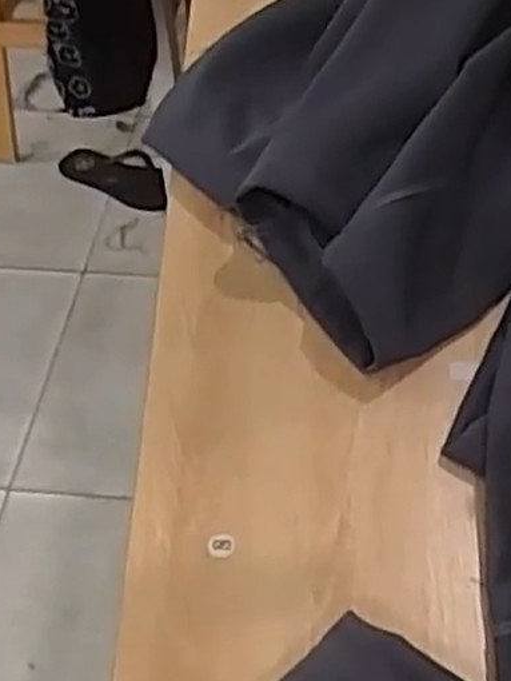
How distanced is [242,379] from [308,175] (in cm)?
11.2

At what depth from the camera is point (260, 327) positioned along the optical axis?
49.0 cm

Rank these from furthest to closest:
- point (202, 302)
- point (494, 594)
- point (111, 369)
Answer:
1. point (111, 369)
2. point (202, 302)
3. point (494, 594)

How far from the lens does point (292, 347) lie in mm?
478

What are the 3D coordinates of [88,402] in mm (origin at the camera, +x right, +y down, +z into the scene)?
(-245, 93, 1489)

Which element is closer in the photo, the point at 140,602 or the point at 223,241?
the point at 140,602

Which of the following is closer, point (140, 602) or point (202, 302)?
point (140, 602)

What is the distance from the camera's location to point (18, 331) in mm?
1555

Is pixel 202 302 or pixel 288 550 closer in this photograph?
pixel 288 550

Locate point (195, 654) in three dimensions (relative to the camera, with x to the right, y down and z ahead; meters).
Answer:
(-0.023, 0.124, 0.390)

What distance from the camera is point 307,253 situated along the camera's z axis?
0.493m

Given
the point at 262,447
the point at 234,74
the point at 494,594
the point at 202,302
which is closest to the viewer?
the point at 494,594

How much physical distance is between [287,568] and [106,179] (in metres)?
1.410

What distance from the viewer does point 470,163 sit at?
1.665 feet

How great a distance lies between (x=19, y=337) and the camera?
5.081ft

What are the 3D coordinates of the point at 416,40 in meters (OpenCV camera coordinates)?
(0.086, -0.159, 0.529)

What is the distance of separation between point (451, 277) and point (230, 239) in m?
0.122

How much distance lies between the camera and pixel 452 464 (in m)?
0.430

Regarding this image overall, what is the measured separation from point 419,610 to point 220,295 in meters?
0.194

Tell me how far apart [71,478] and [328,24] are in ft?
2.956

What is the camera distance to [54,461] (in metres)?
1.347

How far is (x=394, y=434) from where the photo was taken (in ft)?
1.458

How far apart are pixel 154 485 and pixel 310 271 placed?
0.132 metres
